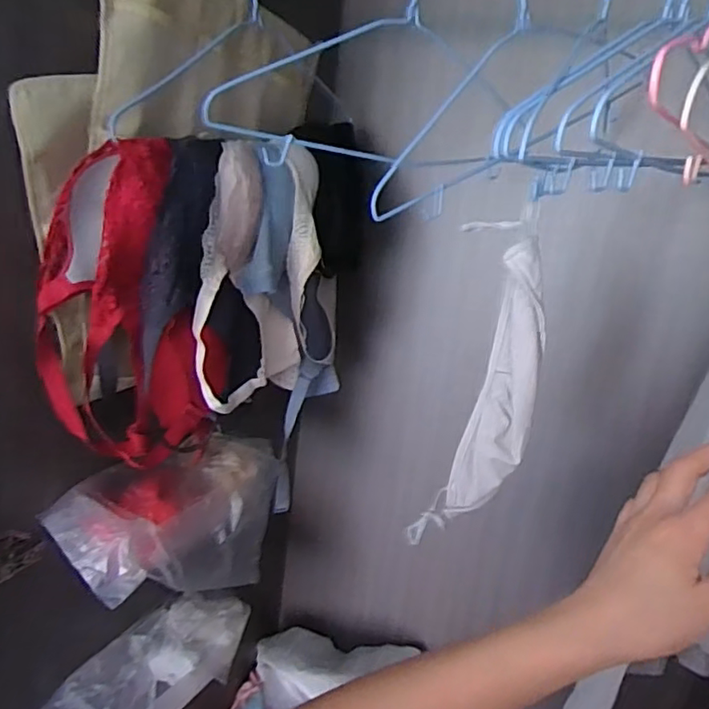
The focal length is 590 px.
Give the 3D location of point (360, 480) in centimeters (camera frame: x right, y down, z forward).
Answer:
(1.1, 22.6, 105.1)

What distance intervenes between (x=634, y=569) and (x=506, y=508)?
58.4 cm

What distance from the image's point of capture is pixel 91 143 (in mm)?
525

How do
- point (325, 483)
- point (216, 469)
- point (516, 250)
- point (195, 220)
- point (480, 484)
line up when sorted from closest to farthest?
point (516, 250) < point (480, 484) < point (195, 220) < point (216, 469) < point (325, 483)

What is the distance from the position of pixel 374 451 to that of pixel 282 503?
231 millimetres

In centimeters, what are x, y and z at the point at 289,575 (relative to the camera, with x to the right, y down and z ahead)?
(-12.5, 42.3, 112.6)

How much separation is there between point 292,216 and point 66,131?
0.240 meters

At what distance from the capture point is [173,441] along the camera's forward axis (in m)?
0.647

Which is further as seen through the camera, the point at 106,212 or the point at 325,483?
the point at 325,483

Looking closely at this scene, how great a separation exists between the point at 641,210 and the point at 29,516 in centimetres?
78.9

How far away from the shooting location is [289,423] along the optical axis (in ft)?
2.677

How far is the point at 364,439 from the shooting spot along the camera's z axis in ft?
3.377

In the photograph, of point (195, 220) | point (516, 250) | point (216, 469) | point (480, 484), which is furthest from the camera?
point (216, 469)

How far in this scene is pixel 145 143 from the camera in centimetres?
53.0

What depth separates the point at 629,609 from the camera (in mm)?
345

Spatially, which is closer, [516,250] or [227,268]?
[516,250]

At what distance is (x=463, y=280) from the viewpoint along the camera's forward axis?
88.1cm

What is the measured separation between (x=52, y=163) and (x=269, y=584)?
2.817 ft

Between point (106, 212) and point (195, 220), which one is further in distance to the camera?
point (195, 220)

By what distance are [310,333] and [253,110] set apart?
27.7 centimetres

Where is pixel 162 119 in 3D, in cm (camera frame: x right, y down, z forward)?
(-18.8, -23.0, 57.6)

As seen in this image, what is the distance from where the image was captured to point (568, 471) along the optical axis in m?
0.867

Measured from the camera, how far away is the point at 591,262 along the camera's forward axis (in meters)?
0.784
